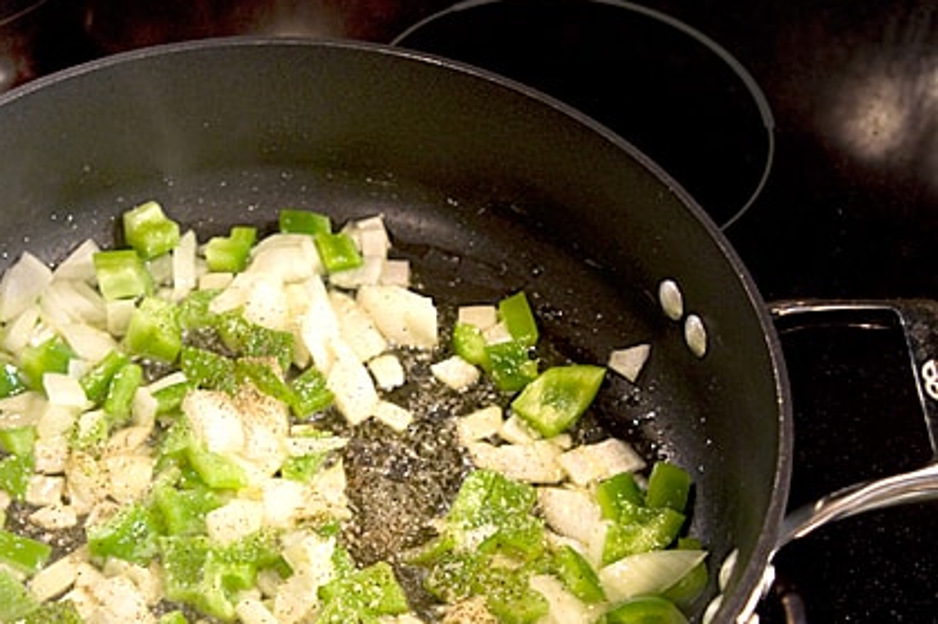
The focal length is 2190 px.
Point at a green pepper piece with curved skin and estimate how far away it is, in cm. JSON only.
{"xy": [558, 396], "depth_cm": 70.1}
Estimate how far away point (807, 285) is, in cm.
74.6
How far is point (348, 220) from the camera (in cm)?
76.6
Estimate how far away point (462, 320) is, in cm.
73.0
